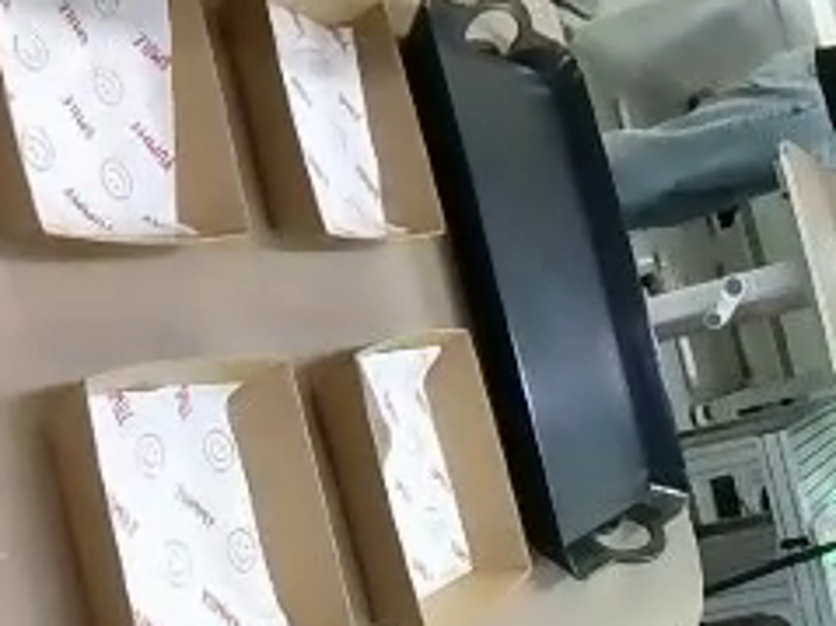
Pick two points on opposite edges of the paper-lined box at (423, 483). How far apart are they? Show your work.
Actual size ≈ 15.2 cm
Edges: (386, 340), (461, 624)
Apparent size = √((461 - 386)² + (624 - 340)²) = 294 px
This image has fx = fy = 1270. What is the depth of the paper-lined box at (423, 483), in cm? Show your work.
Depth = focal length × actual size / apparent size = 1270 × 15.2 / 294 = 65.7 cm
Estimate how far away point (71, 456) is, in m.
0.437
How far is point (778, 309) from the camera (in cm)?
232.2
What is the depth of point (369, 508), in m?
0.609
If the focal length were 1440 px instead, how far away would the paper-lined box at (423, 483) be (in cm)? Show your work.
Depth = focal length × actual size / apparent size = 1440 × 15.2 / 294 = 74.4 cm
